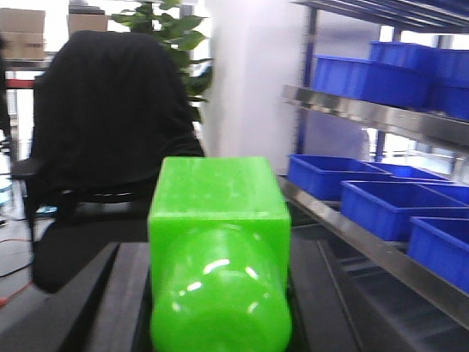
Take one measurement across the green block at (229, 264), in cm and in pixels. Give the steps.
Real size ≈ 2.8 cm
Edges: (150, 265), (289, 264)
Size in the image = sqrt((289 - 150)^2 + (265 - 264)^2) = 139 px
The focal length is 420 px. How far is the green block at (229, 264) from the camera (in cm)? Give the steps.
Depth = focal length * real size / size in the image = 420 * 2.8 / 139 = 8.5 cm
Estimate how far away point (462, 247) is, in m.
1.398
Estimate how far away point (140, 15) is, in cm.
260.4
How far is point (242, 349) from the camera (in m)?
0.075
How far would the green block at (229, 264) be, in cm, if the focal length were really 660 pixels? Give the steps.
Depth = focal length * real size / size in the image = 660 * 2.8 / 139 = 13.3 cm
